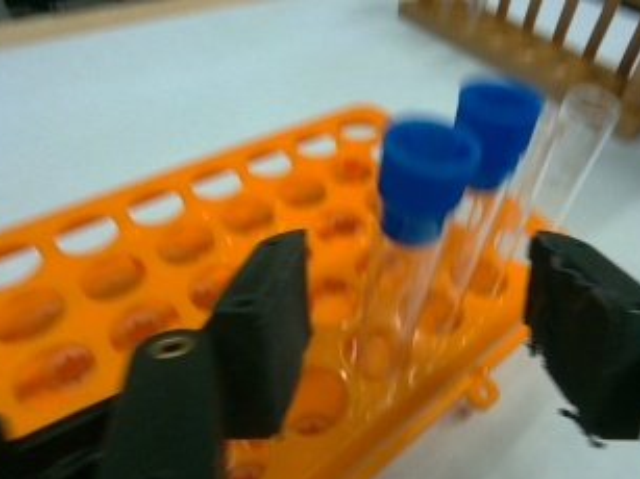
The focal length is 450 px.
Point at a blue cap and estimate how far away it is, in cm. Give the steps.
Pixel: (430, 157)
Edges: (417, 243), (435, 124)
Span in pixels = √((435 - 417)² + (243 - 124)²) = 120 px
Real span ≈ 2.1 cm
Distance from the camera = focal length × real span / span in pixels = 450 × 2.1 / 120 = 7.9 cm
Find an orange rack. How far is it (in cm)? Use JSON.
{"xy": [109, 273], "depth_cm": 13.7}
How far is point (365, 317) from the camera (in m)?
0.11
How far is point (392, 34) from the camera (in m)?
0.39
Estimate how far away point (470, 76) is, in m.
0.35
